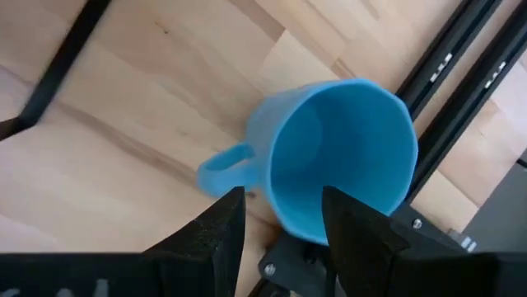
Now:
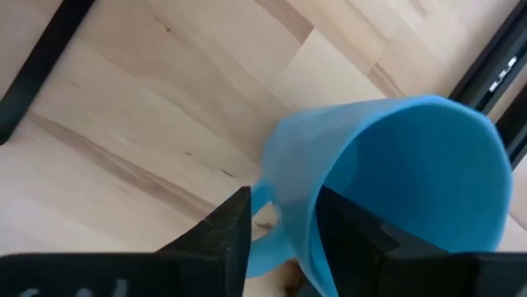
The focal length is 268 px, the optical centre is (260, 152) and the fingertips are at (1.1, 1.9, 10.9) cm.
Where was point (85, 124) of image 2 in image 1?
[101, 110]
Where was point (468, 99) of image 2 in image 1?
[413, 88]
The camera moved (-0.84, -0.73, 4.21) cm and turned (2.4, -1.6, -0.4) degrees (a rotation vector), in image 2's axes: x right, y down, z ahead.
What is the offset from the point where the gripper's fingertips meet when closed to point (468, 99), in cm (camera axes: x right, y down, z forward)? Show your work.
In image 1: (413, 88)
Lens distortion: small
Without the rotation = (413, 88) rotated by (-2.4, 1.6, 0.4) degrees = (422, 100)
Parallax in x = 422 − 468 = -46 px
Pixels from centre = 422 − 260 = 162 px
Depth = (focal length × move right − pixels from centre × move ahead) / parallax = (268 × (-0.84) − 162 × 4.21) / (-46) = (-225.12 − 682.02) / (-46) = -907.14 / (-46) = 19.7 cm
Right of the camera ≈ 15.5 cm
Down from the camera ≈ -3.9 cm
Offset = (right, down, depth) − fingertips = (15.5, -3.9, 19.7) − (1.1, 1.9, 10.9) = (14.4, -5.8, 8.8) cm
If I closed now, would that point be between the fingertips? no
